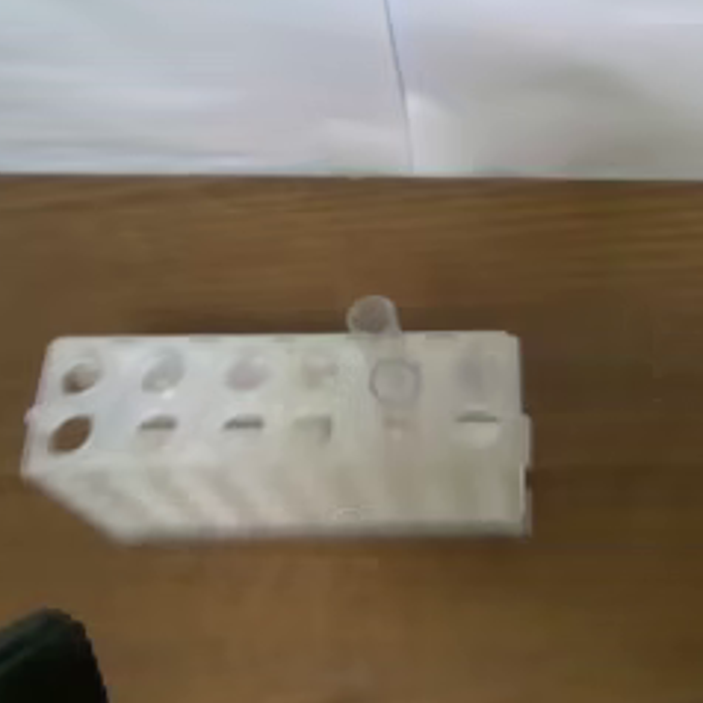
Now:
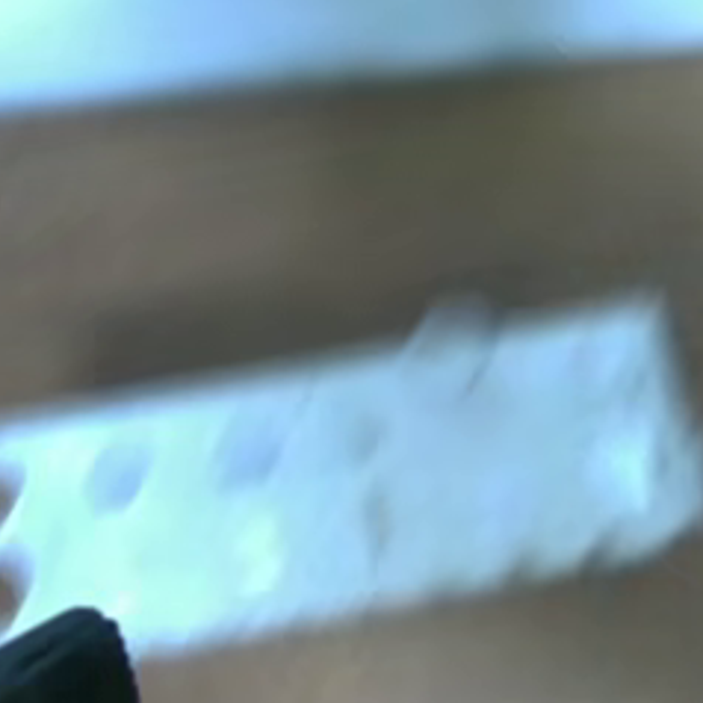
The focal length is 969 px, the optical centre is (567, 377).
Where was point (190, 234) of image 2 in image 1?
[247, 261]
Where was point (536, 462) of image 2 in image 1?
[431, 385]
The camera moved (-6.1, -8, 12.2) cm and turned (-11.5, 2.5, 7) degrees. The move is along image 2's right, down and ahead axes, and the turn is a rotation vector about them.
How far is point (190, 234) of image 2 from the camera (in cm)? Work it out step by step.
Match in image 1: (247, 261)
Lens distortion: small
Without the rotation = (247, 261) rotated by (11.5, -2.5, -7) degrees = (160, 99)
Parallax in y = 99 - 234 = -135 px
Pixels from centre = 99 - 377 = -278 px
Depth = (focal length * move down - pixels from centre * move ahead) / parallax = (969 * (-8) - (-278) * 12.2) / (-135) = (-7752 - (-3391.6)) / (-135) = -4360.4 / (-135) = 32.3 cm
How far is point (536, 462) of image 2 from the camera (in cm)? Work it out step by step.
Match in image 1: (431, 385)
Lens distortion: small
Without the rotation = (431, 385) rotated by (11.5, -2.5, -7) degrees = (375, 208)
Parallax in y = 208 - 462 = -254 px
Pixels from centre = 208 - 377 = -169 px
Depth = (focal length * move down - pixels from centre * move ahead) / parallax = (969 * (-8) - (-169) * 12.2) / (-254) = (-7752 - (-2061.8)) / (-254) = -5690.2 / (-254) = 22.4 cm
